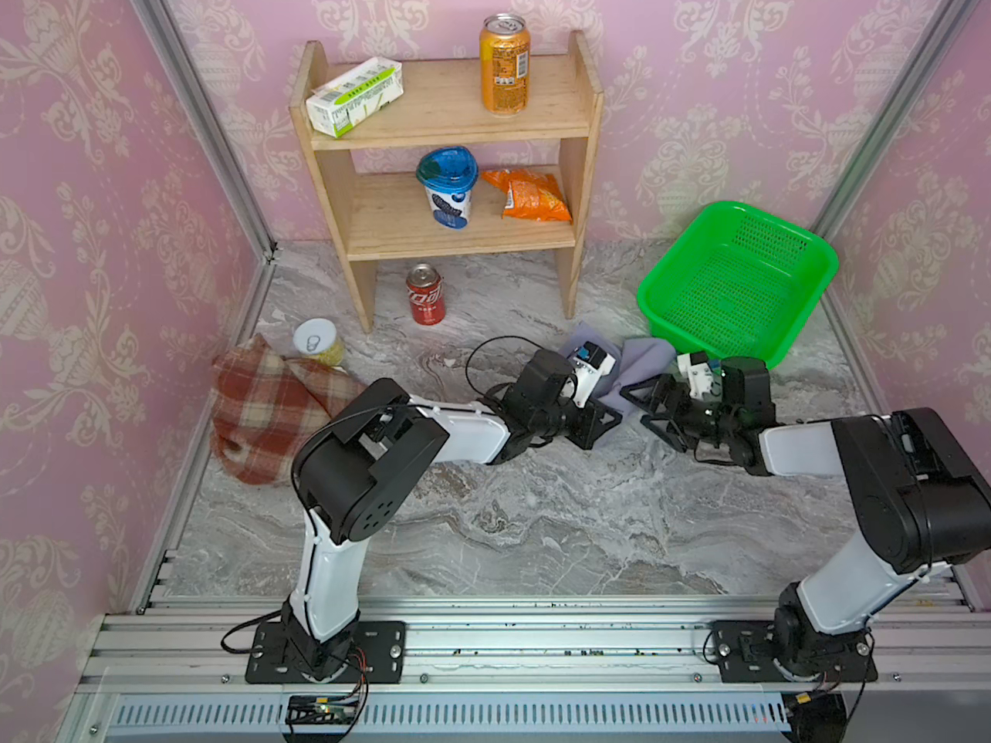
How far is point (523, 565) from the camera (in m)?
0.826
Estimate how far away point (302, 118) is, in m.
0.731
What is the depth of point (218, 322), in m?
1.099
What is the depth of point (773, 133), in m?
1.055
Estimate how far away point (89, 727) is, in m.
0.711
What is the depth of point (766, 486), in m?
0.897
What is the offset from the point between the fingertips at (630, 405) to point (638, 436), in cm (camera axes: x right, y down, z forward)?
1.5, 5.3, 1.0
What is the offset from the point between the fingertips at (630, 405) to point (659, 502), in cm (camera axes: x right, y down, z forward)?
3.1, 13.8, -5.9
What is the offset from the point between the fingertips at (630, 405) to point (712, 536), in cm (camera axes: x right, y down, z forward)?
10.3, 17.9, -8.8
